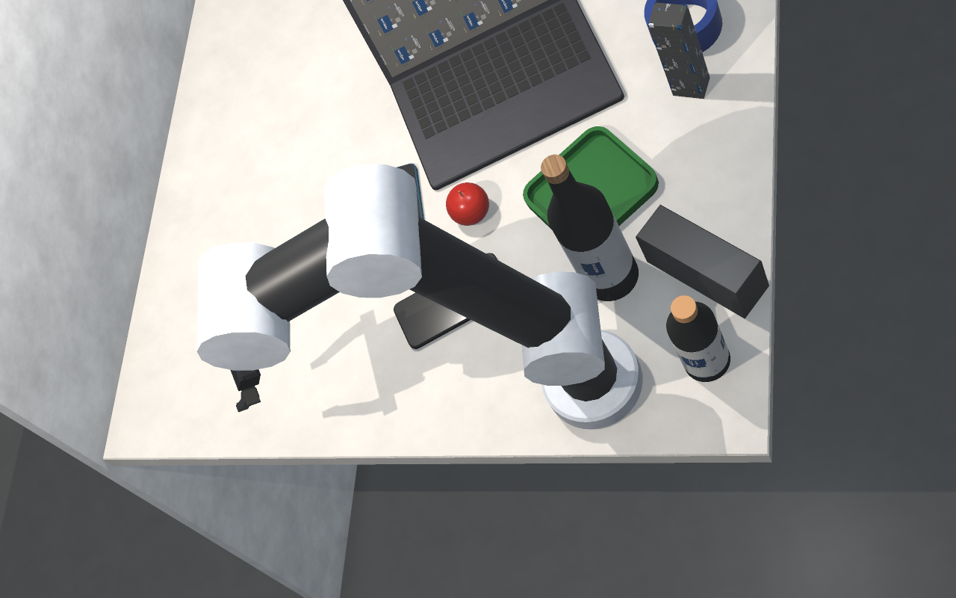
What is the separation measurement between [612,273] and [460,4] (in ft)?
1.670

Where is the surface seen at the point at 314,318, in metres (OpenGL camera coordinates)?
(-0.229, -0.028, -2.145)

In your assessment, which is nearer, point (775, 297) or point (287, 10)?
point (287, 10)

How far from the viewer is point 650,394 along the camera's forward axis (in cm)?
194.6

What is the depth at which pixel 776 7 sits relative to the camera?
213.0 cm

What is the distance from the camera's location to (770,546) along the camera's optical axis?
106.96 inches

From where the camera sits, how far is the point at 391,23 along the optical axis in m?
2.206

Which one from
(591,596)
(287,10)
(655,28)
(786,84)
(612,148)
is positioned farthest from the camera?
(786,84)

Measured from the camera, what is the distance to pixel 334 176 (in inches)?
61.82

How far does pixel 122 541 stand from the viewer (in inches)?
122.85

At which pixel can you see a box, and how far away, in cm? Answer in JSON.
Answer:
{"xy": [679, 49], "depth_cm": 200.2}

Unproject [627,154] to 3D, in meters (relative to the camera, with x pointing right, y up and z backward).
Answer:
(0.205, 0.199, -2.097)

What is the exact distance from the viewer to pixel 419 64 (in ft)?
7.384

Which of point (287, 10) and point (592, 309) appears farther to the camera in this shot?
point (287, 10)

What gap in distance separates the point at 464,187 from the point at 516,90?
0.618 ft

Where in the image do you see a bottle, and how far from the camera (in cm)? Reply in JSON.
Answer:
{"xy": [697, 339], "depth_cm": 182.3}

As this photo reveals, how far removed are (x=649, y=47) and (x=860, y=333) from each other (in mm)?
915

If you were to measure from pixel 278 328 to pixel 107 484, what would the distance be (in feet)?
5.693

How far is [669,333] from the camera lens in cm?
184.1
